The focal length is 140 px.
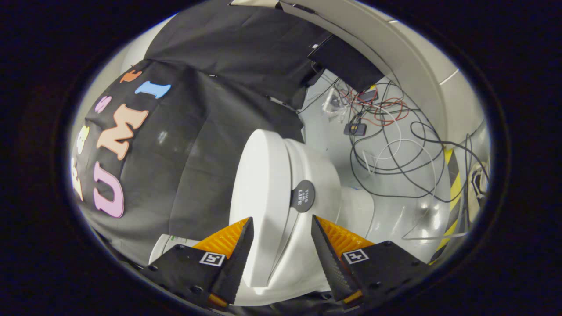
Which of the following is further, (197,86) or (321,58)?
(197,86)

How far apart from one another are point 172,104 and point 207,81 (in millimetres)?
338

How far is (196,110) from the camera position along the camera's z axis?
0.670 meters

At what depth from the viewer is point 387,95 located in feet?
1.243

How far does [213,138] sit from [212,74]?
629mm

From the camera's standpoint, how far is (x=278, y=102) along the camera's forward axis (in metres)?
1.030

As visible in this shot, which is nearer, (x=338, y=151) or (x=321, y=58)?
(x=321, y=58)

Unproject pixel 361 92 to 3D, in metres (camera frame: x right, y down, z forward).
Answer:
(0.346, -0.365, 0.502)

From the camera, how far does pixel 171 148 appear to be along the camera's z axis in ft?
1.779

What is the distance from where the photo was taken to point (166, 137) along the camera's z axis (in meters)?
0.534

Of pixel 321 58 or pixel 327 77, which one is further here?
pixel 327 77

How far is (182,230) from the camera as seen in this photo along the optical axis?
45.2 cm

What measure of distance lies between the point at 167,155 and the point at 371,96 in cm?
95.0

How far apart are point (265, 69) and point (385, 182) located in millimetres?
1047

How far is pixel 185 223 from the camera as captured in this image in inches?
18.72

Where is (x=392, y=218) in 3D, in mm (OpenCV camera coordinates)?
(310, 179, 294)

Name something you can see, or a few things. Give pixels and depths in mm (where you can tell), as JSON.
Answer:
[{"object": "glossy grey floor", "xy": [395, 210], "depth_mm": 297}, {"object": "toilet", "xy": [316, 175]}, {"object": "yellow-and-black striped strip", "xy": [454, 188]}, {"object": "lid", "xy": [261, 193]}]

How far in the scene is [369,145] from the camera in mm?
454
